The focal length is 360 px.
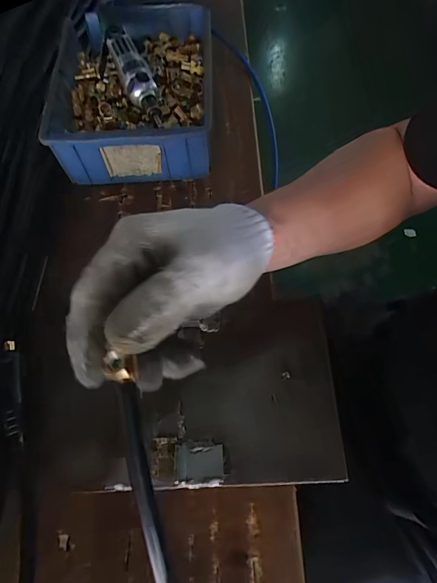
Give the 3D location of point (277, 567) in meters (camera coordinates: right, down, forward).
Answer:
(0.047, 0.222, 0.286)

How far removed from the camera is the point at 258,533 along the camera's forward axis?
298 millimetres

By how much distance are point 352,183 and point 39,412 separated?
348 mm

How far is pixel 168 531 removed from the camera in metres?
0.30

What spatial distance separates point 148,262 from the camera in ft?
0.63

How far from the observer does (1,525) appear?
292 mm

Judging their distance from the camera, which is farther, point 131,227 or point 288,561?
point 288,561

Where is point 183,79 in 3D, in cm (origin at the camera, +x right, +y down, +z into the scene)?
(-4.6, -27.9, 46.7)

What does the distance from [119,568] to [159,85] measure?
1.768 feet

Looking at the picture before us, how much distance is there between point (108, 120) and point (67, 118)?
0.163 feet

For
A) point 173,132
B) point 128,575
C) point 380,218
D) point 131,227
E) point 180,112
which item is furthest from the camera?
point 180,112

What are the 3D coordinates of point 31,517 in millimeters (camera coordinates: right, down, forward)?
(-158, 190, 299)

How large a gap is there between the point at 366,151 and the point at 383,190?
0.04 metres

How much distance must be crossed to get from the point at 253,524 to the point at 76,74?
573 millimetres

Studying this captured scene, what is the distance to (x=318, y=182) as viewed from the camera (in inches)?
11.83

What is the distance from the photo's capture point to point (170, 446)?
31.5 centimetres

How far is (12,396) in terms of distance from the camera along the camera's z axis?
320 millimetres

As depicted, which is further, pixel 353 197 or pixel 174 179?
pixel 174 179

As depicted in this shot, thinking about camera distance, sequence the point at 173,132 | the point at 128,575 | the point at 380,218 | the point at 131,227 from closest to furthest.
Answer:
the point at 131,227
the point at 128,575
the point at 380,218
the point at 173,132

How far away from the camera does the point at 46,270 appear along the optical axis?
0.43 m

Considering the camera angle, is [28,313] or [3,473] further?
[28,313]

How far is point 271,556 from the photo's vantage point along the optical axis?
290 millimetres

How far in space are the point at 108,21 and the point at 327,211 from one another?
419 mm
